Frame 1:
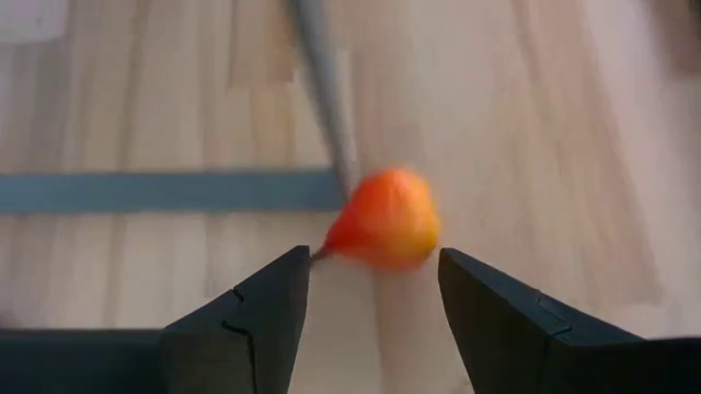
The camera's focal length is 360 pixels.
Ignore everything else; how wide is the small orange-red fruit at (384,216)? Best guess: 0.034 m.
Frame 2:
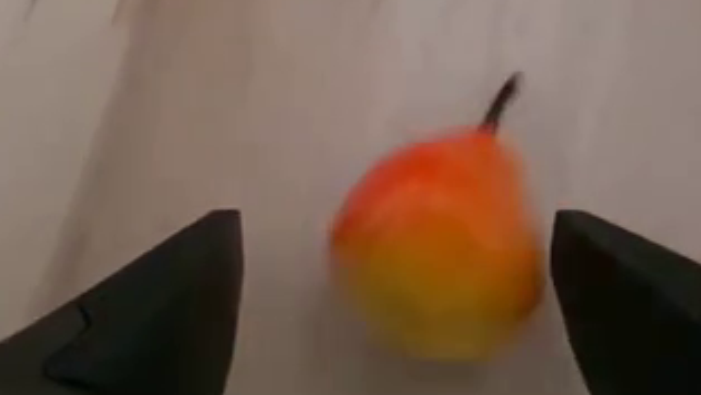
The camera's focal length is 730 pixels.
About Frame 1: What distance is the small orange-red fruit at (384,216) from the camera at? The small orange-red fruit at (384,216) sits about 0.113 m away.
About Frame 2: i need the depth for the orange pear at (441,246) Its depth is about 0.096 m.
